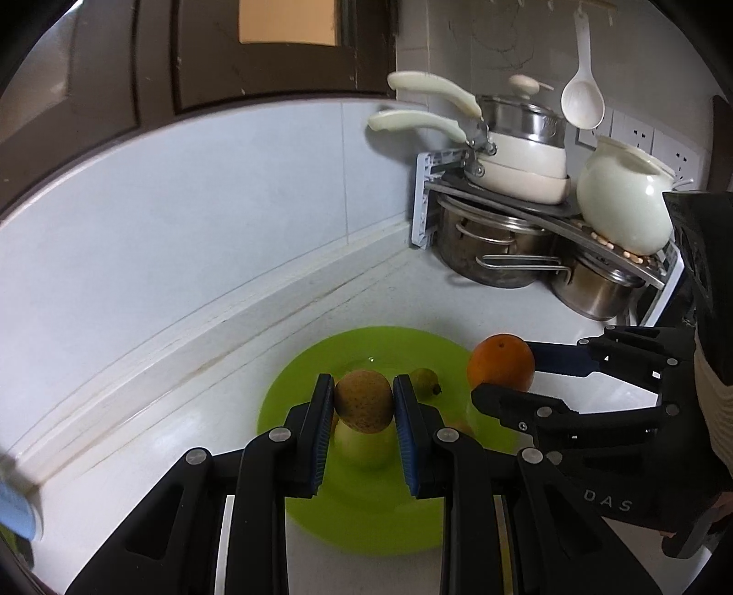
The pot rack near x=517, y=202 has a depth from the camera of 0.31 meters.
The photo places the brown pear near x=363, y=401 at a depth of 0.10 meters.
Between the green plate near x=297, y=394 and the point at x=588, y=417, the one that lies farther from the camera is the green plate near x=297, y=394.
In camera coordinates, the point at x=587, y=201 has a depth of 0.25 meters.
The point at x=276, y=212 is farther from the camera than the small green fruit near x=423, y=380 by 0.04 meters.
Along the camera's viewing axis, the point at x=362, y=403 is 0.10 meters out.
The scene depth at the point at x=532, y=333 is 0.31 meters.
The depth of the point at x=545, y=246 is 0.34 meters.
